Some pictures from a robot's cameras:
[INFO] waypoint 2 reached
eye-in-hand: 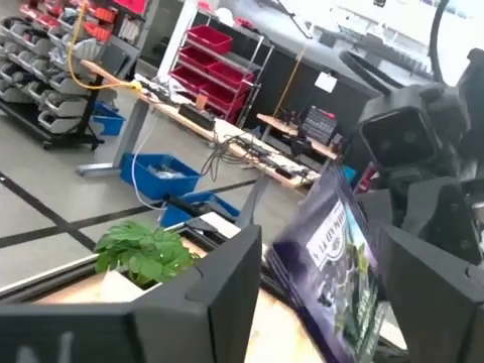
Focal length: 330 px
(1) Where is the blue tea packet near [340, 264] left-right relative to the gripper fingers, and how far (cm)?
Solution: 1.0cm to the right.
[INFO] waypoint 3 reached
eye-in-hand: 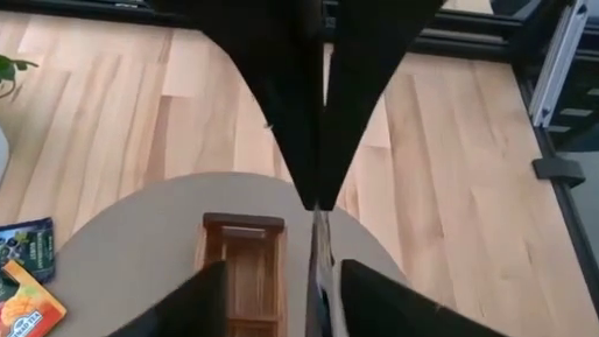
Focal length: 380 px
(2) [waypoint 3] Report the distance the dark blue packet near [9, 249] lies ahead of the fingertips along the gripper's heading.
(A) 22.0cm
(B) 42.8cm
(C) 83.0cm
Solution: A
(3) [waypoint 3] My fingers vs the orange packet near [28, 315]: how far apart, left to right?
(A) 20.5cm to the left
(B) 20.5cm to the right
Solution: A
